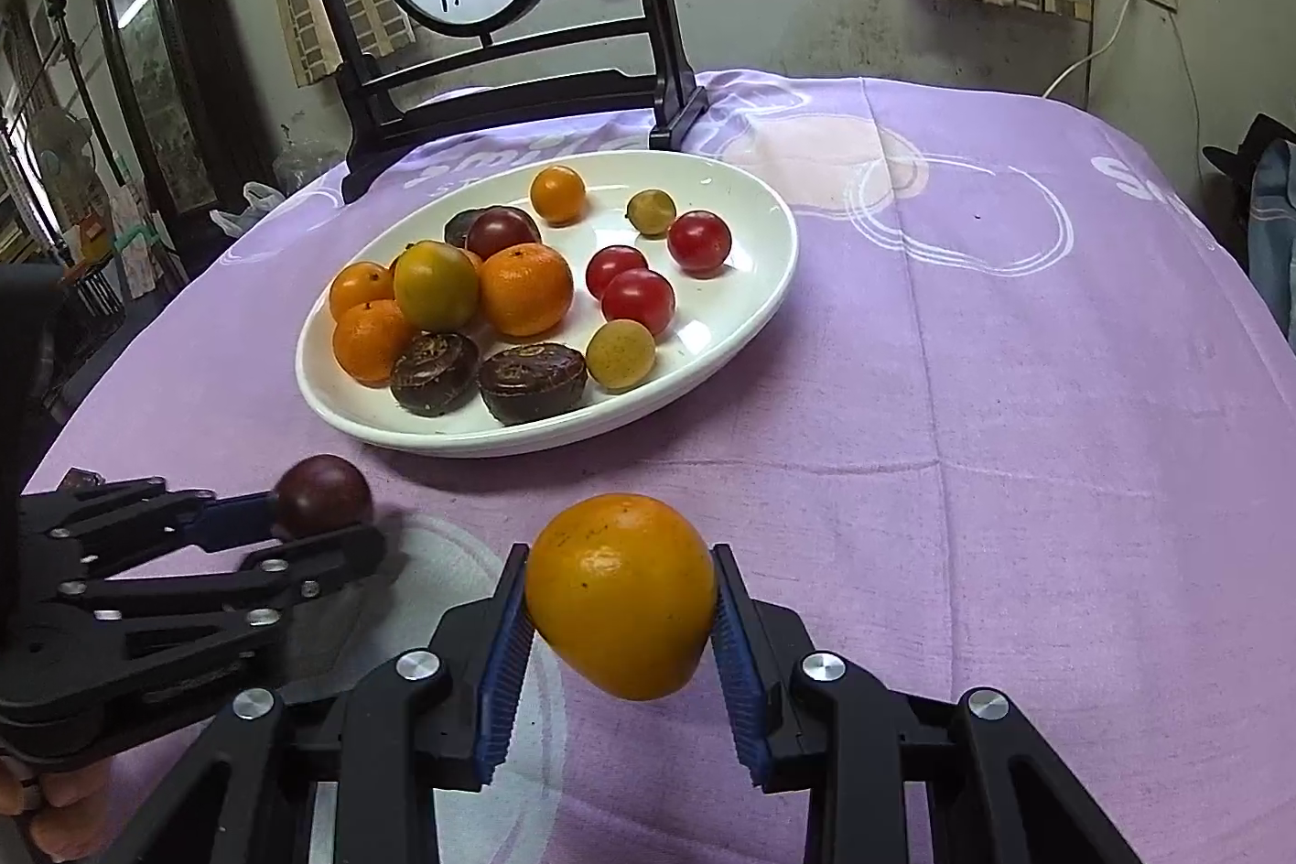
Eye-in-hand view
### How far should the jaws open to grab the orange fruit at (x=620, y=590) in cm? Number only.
3.9

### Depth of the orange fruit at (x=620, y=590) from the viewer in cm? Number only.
9.7

